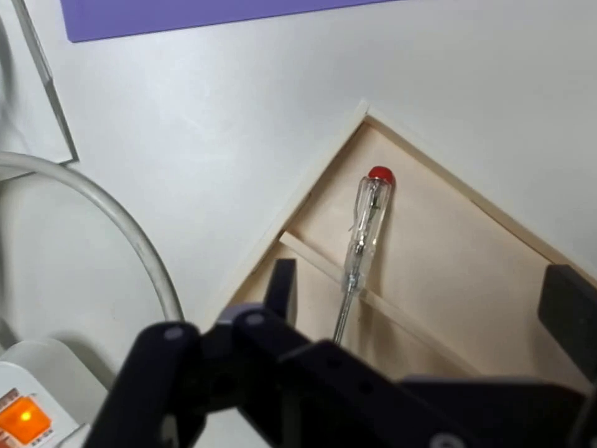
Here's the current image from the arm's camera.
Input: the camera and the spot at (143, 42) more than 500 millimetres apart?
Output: No
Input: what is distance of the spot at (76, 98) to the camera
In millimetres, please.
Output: 287 millimetres
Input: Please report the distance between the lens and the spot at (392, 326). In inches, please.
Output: 11.3 inches
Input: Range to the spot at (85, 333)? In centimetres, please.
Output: 30.0 centimetres
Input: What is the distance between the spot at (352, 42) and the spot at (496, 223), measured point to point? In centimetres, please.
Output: 14.3 centimetres
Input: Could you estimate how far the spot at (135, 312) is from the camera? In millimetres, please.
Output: 297 millimetres
